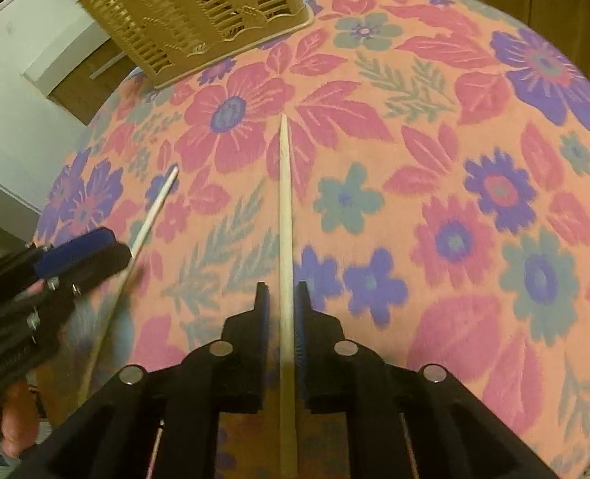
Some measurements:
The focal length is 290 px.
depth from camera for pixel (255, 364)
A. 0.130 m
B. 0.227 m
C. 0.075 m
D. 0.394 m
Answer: C. 0.075 m
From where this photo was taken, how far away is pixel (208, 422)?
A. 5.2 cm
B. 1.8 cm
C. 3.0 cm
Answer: A. 5.2 cm
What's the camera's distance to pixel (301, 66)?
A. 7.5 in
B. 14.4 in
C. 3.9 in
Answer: A. 7.5 in
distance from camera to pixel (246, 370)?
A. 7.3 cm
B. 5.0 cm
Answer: A. 7.3 cm
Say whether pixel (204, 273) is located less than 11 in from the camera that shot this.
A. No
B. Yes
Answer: B. Yes
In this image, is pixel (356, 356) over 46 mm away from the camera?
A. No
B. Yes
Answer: B. Yes
